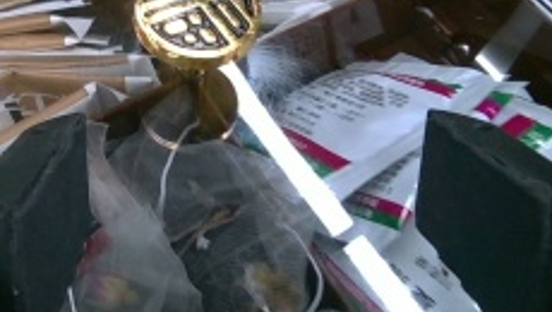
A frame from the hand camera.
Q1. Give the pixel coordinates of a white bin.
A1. no white bin in view

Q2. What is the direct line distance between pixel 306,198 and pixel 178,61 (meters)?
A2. approximately 0.05 m

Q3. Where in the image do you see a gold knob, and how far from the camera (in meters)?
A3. 198,15, 0.13 m

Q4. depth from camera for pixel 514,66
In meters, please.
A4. approximately 0.21 m

